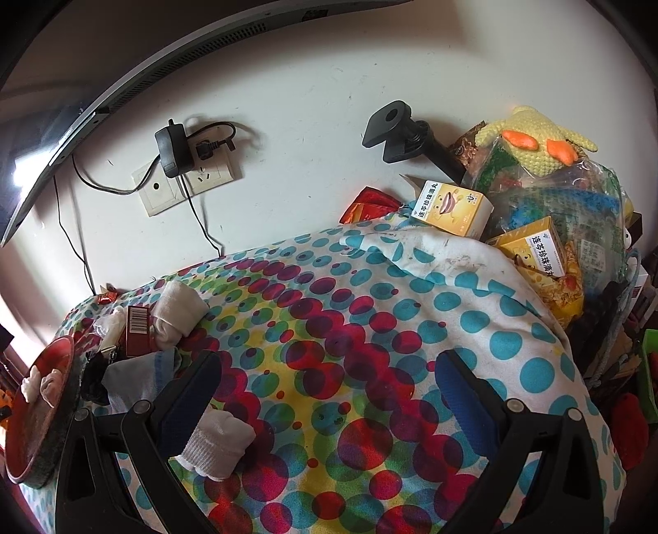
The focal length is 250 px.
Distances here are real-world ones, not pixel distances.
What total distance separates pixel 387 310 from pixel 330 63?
32.4 centimetres

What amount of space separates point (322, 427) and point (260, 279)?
210mm

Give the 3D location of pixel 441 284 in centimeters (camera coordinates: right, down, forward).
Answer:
(10.5, 0.5, 22.0)

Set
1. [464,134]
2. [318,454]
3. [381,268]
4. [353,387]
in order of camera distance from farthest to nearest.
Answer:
[464,134] > [381,268] > [353,387] > [318,454]

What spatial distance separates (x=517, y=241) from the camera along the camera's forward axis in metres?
0.187

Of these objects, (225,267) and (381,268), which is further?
(225,267)

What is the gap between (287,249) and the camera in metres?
0.361

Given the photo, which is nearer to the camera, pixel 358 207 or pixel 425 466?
pixel 425 466

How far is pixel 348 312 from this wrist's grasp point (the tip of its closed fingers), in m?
0.098

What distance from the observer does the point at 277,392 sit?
6.76 inches

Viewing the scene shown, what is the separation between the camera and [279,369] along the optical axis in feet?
0.626

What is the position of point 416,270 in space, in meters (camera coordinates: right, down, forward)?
(0.086, -0.009, 0.237)

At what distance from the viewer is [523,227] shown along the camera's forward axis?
0.631ft

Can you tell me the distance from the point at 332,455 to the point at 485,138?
15.16 inches

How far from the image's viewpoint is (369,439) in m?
0.128

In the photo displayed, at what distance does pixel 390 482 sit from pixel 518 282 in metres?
0.172

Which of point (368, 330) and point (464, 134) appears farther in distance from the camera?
point (464, 134)

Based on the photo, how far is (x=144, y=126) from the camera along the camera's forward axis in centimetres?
25.9

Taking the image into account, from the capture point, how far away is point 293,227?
1.261ft

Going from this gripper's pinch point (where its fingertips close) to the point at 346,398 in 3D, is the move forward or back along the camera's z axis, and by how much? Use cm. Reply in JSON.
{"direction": "forward", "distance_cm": 2.6}

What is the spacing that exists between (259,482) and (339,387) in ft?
0.286

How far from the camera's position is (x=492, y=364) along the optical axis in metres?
0.139

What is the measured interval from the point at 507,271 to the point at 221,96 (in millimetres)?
396

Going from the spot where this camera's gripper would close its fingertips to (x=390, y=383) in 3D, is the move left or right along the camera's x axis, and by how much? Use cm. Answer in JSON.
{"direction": "right", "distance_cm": 4.1}

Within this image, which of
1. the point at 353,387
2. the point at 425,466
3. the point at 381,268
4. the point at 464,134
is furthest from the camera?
the point at 464,134

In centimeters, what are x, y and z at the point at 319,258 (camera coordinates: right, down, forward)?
(-1.1, -2.6, 31.8)

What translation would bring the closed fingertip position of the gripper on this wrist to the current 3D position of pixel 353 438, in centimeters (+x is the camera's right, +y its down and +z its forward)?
(1.4, 6.0, 0.2)
